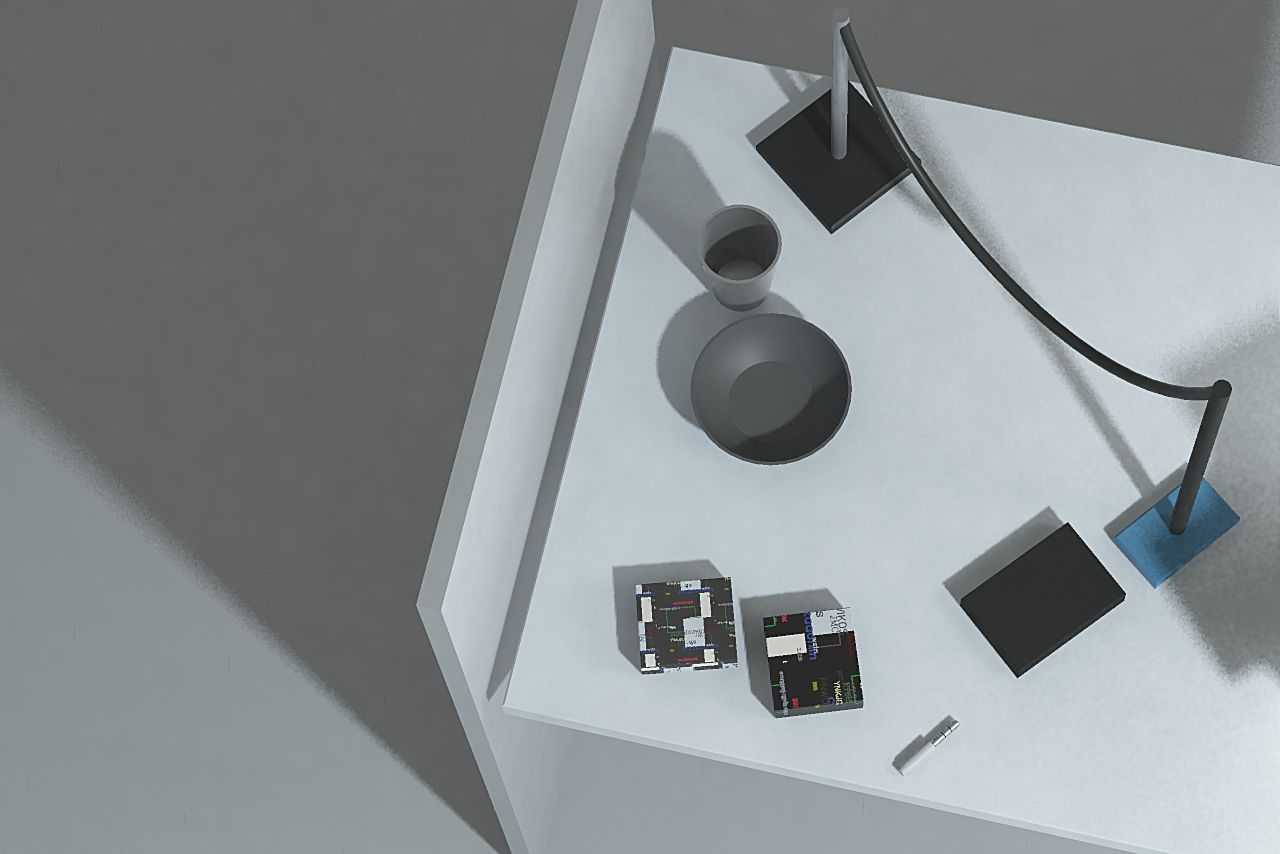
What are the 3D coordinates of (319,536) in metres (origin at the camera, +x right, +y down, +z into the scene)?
(-0.348, 0.119, 3.803)

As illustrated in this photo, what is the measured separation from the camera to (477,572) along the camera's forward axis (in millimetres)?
2853

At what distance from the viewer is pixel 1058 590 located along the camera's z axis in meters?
2.998

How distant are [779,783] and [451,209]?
2.470 feet

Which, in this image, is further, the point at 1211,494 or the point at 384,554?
the point at 384,554

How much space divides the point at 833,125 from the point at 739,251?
14.1cm

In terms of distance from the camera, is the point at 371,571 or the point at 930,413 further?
the point at 371,571

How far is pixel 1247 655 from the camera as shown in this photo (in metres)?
2.996

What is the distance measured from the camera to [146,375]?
152.50 inches

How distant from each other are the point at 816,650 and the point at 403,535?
91.2cm

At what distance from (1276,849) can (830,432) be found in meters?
0.520

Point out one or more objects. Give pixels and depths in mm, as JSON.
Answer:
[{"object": "cup", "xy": [739, 255], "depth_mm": 3127}, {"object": "box", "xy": [686, 626], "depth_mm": 3000}]

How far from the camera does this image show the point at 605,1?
2.894 m

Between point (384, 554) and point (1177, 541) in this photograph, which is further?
point (384, 554)

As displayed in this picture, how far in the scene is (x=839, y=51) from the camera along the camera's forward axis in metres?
2.934

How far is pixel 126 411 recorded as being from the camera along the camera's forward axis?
3861mm

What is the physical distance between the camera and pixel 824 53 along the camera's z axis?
396.3 centimetres

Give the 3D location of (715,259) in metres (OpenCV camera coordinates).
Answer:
(0.067, -0.149, 3.107)
